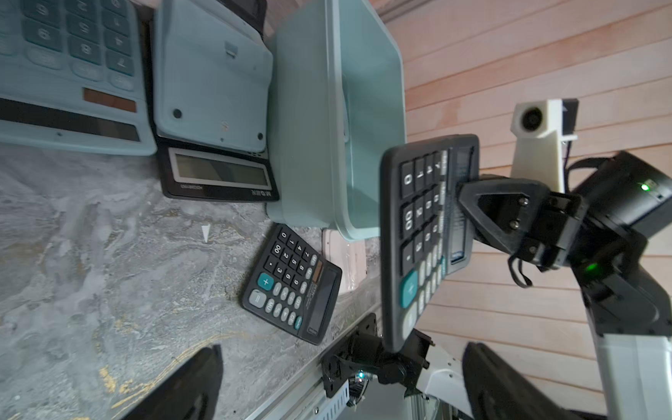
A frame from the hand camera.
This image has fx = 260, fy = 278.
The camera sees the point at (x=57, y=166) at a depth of 7.9 in.
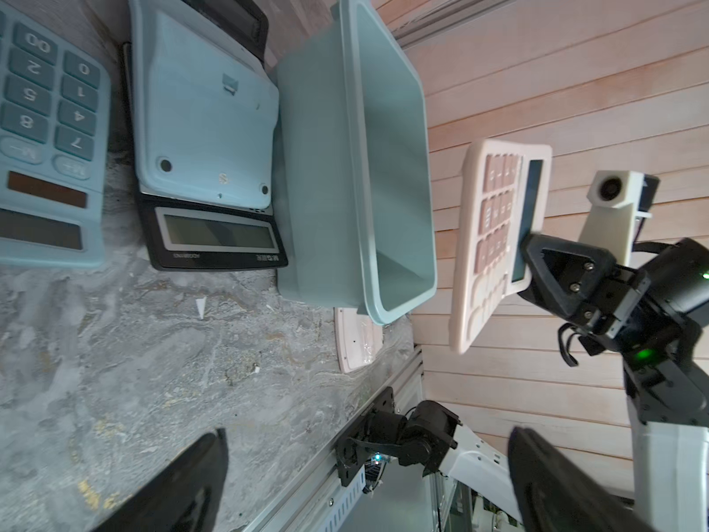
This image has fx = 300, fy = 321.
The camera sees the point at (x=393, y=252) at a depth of 18.3 in.
